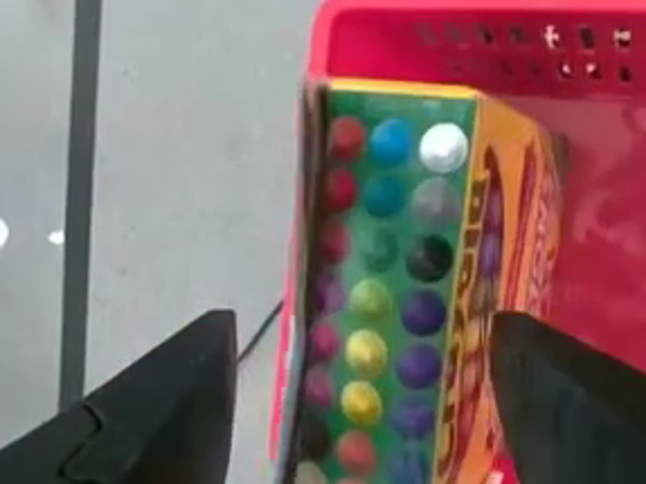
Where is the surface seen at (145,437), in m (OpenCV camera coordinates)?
(-0.016, 0.018, 0.067)

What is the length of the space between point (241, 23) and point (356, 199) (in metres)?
1.314

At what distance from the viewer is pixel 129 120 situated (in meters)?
1.484

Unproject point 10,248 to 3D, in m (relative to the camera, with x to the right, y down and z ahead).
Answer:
(-0.725, 0.015, 1.663)

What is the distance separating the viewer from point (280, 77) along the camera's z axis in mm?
1323

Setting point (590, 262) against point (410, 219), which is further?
point (590, 262)

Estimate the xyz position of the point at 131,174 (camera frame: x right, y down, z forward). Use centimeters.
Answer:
(-39.5, -14.0, 149.0)

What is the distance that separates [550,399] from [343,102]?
0.172 ft

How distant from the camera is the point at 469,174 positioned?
10.5 cm

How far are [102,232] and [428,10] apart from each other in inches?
57.87

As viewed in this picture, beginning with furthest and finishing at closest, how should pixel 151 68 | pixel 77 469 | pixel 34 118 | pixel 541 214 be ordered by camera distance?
pixel 34 118
pixel 151 68
pixel 541 214
pixel 77 469

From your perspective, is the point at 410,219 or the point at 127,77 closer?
the point at 410,219

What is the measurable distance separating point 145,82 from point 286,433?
1436mm

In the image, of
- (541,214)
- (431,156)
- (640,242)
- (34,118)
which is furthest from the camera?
(34,118)

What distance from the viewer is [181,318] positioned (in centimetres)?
145.7

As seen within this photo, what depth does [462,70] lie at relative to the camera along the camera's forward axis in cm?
18.1

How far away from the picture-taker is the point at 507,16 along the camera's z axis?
0.477 ft

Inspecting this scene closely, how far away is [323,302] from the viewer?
0.113 m

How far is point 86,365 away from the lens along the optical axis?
62.09 inches

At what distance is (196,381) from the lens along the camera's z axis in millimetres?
82

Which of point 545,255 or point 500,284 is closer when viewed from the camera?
point 500,284

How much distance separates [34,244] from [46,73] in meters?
0.382

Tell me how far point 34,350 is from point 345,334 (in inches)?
66.34
